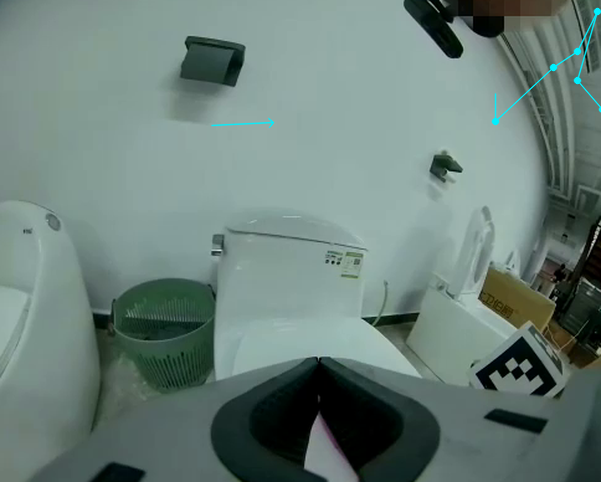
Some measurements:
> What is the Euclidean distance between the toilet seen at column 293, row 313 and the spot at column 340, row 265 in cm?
17.7 cm.
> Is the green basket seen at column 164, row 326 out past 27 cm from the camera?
Yes.
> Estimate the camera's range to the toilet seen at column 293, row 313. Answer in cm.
45.6 cm.
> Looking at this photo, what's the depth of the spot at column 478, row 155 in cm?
98.4 cm.
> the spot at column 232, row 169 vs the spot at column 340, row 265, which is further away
The spot at column 232, row 169.
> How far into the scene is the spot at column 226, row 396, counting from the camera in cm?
5.8 cm.
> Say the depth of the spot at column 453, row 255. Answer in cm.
122.2 cm.
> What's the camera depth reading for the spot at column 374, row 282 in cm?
102.2 cm.
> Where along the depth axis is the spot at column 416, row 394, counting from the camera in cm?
5.1 cm.
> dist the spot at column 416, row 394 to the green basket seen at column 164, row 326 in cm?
91.8 cm.
